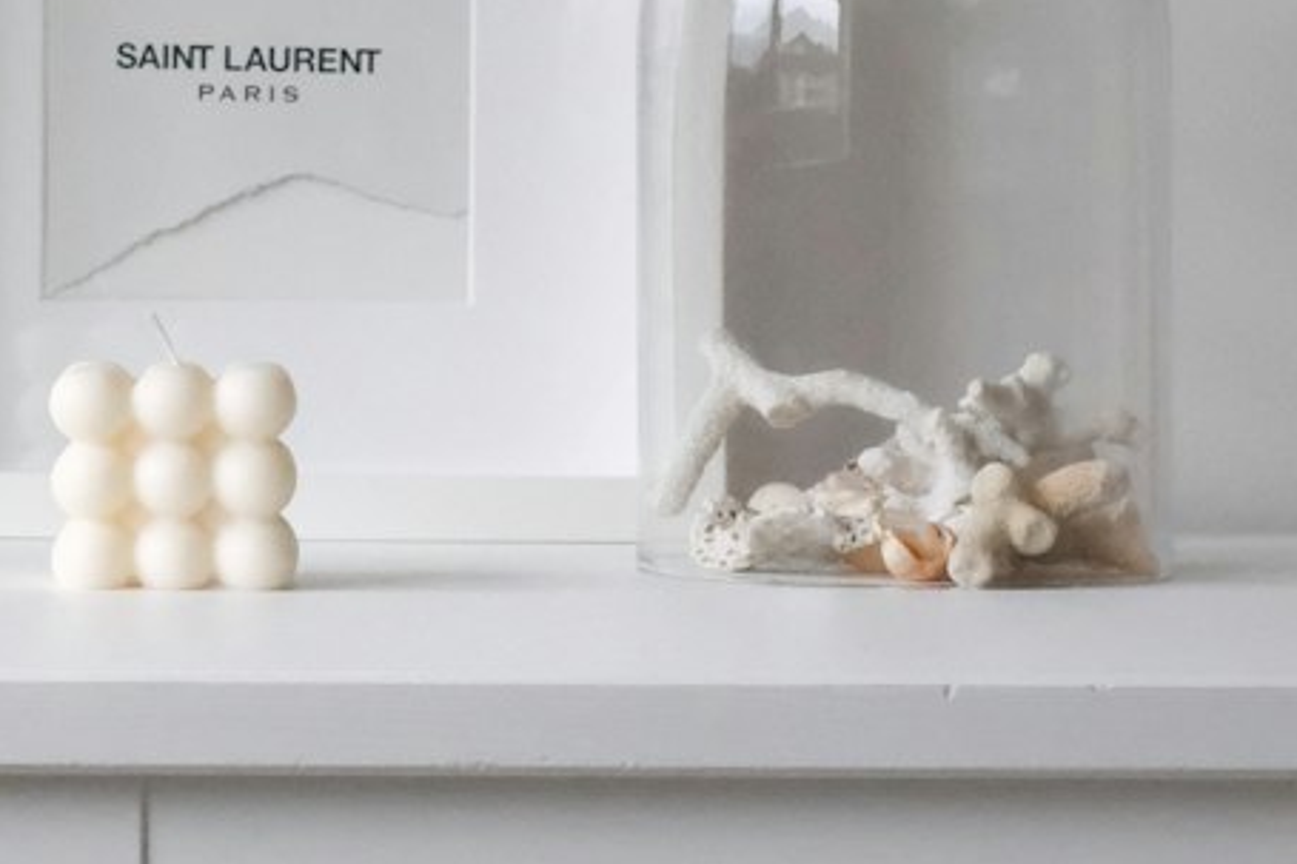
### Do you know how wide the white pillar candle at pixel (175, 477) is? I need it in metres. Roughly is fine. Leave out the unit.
0.06

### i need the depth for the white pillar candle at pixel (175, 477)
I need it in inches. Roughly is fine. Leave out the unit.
52

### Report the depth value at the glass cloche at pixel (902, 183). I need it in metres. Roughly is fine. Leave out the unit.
1.39

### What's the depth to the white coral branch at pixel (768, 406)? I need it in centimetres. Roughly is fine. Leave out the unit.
135

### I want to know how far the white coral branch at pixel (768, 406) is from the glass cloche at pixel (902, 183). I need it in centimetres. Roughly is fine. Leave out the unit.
8

